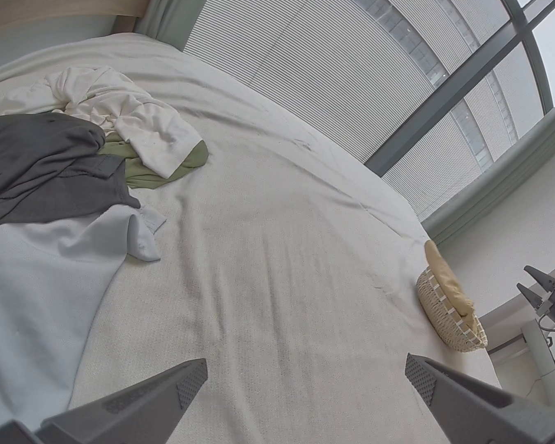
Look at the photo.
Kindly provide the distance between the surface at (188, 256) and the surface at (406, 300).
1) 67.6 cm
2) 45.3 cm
2
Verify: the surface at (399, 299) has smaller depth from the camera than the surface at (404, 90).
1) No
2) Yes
2
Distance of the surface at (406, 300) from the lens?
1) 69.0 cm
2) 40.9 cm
2
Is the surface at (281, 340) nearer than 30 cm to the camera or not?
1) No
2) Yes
2
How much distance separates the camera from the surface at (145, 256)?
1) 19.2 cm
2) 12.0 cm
1
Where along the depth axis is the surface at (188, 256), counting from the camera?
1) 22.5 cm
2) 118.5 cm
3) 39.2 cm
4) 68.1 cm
1
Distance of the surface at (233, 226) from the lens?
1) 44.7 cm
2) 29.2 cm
2
